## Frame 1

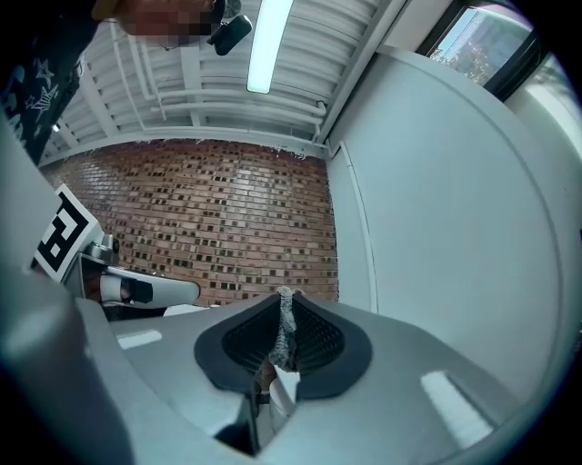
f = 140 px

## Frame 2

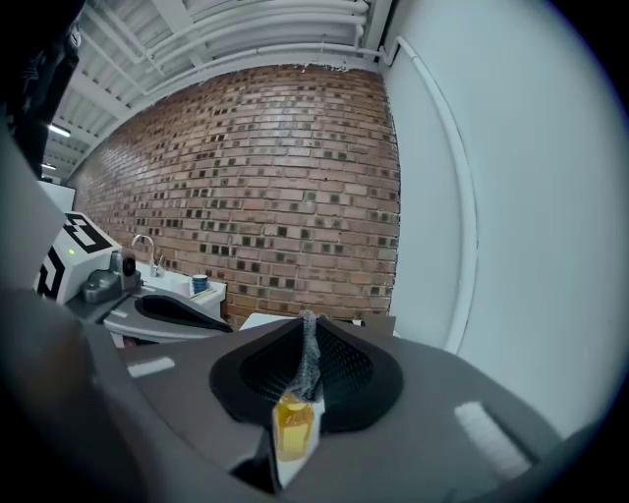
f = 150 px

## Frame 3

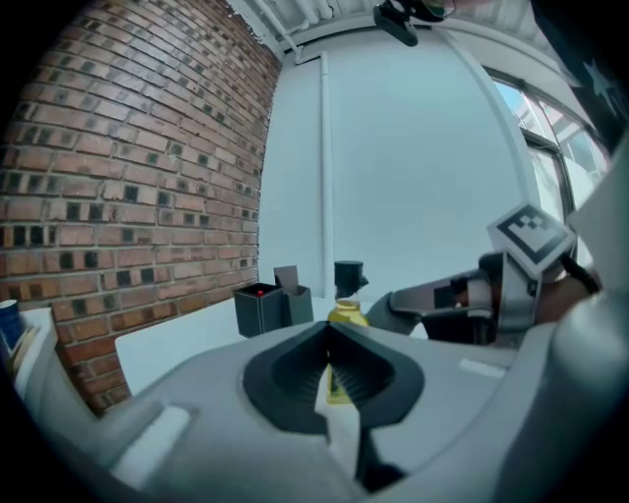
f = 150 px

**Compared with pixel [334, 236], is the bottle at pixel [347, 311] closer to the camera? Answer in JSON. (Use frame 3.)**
{"answer": true}

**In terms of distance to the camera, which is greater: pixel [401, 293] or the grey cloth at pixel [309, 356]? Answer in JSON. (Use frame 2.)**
{"answer": "pixel [401, 293]"}

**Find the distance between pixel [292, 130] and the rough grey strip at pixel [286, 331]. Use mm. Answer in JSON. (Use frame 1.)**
{"answer_mm": 2013}

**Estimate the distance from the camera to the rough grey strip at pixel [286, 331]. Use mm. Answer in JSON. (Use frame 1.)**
{"answer_mm": 93}

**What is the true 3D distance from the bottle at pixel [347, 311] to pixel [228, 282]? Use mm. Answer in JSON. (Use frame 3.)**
{"answer_mm": 603}

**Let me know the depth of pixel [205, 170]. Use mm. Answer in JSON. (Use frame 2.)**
{"answer_mm": 663}

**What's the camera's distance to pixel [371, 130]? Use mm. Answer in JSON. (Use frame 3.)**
{"answer_mm": 522}

